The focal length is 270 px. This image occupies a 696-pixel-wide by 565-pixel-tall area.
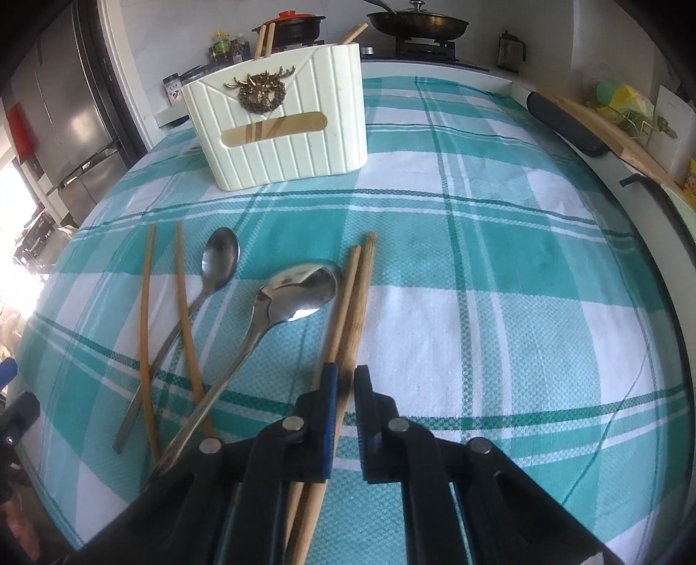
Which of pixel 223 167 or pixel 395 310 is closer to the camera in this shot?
pixel 395 310

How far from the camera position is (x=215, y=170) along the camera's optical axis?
217 millimetres

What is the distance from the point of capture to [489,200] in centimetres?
19.3

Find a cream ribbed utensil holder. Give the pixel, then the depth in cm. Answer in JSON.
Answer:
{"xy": [279, 126], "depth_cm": 18.5}

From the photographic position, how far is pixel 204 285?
170 millimetres

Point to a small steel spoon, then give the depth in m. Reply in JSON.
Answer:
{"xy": [218, 265], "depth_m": 0.164}

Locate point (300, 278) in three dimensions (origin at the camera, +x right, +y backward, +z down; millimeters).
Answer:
(-25, -155, -13)

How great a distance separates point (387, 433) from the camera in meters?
0.073

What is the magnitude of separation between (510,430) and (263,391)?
128 millimetres

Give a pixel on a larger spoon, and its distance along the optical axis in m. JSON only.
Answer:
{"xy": [296, 291], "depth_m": 0.150}

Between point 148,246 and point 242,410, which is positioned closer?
point 242,410

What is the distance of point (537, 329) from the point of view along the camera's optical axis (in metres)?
0.128

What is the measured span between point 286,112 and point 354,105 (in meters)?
0.056

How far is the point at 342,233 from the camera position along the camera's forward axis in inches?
7.27

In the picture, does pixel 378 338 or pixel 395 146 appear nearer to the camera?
pixel 378 338

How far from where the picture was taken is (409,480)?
0.053m

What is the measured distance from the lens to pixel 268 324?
0.143 m

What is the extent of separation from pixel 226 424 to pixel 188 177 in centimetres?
31.0

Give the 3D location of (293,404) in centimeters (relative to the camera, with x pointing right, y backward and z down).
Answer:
(-2.5, -12.4, 5.1)

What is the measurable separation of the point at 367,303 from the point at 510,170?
223mm
